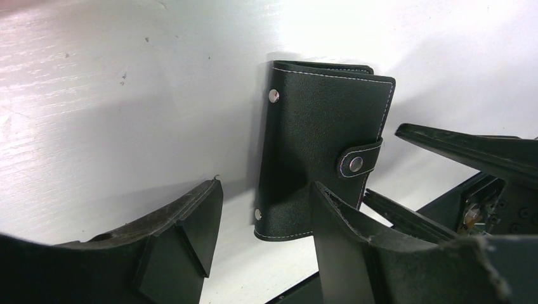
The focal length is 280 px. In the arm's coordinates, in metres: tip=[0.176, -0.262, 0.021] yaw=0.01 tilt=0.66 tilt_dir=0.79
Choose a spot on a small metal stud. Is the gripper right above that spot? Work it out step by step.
Small metal stud: at (355, 164)
Spot straight below the gripper: (256, 177)
Error right in the image ≈ 0.058 m
Error up in the image ≈ 0.001 m
Image right, in the arm's axes = (cos(yaw), sin(yaw)) = (cos(0.01), sin(0.01)) = (1.000, 0.010)
Image up, in the arm's axes = (-sin(yaw), cos(yaw)) = (-0.010, 1.000)
Move = error right × image right + error up × image up = 0.058 × (1.000, 0.010) + 0.001 × (-0.010, 1.000) = (0.058, 0.002) m
Target = tip + move = (0.176, -0.262) + (0.058, 0.002) = (0.234, -0.260) m
Length of the move = √(0.058² + 0.002²) = 0.058 m
Lined up (within 0.02 m)? 0.058 ≥ 0.02, so no
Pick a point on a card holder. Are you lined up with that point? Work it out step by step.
Card holder: at (329, 98)
Spot straight below the gripper: (256, 177)
Error right in the image ≈ 0.037 m
Error up in the image ≈ 0.044 m
Image right, in the arm's axes = (cos(yaw), sin(yaw)) = (cos(0.01), sin(0.01)) = (1.000, 0.010)
Image up, in the arm's axes = (-sin(yaw), cos(yaw)) = (-0.010, 1.000)
Move = error right × image right + error up × image up = 0.037 × (1.000, 0.010) + 0.044 × (-0.010, 1.000) = (0.037, 0.044) m
Target = tip + move = (0.176, -0.262) + (0.037, 0.044) = (0.213, -0.218) m
Length of the move = √(0.037² + 0.044²) = 0.057 m
Lined up (within 0.02 m)? 0.057 ≥ 0.02, so no
